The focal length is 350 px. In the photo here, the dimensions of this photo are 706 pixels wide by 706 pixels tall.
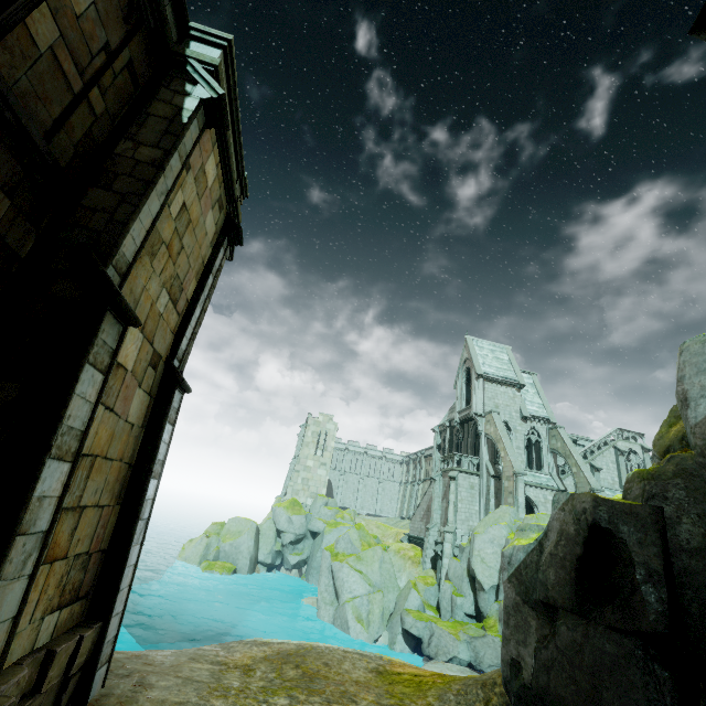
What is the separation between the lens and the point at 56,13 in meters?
4.72

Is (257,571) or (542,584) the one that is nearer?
(542,584)

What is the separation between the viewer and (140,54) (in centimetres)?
653

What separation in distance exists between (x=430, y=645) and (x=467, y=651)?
9.57 ft

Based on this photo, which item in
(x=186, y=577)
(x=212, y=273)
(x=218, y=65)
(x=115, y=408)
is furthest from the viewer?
(x=186, y=577)

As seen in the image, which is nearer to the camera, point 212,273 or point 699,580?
point 699,580

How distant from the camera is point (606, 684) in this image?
6.44 metres

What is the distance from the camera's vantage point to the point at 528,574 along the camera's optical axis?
875 centimetres

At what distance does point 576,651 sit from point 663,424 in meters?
5.62

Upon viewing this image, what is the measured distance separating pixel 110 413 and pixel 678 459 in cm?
1082

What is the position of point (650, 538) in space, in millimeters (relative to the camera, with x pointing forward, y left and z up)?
(6699, -5642, -3528)

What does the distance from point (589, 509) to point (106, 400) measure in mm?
9454

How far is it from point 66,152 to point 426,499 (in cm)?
3921

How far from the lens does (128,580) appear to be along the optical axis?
6992mm

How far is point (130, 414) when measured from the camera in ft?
22.4

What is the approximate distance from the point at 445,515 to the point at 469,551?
19.9 ft

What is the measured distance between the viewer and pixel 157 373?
7.83m

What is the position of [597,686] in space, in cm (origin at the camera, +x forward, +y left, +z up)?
(650, -450, -614)

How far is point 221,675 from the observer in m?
8.20

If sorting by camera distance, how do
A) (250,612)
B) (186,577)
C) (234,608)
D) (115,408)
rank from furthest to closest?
(186,577)
(234,608)
(250,612)
(115,408)

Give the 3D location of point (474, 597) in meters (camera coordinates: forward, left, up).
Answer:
(24.36, -8.41, -16.86)

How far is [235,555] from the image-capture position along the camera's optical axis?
41.0 metres

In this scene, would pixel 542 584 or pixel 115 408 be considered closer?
pixel 115 408
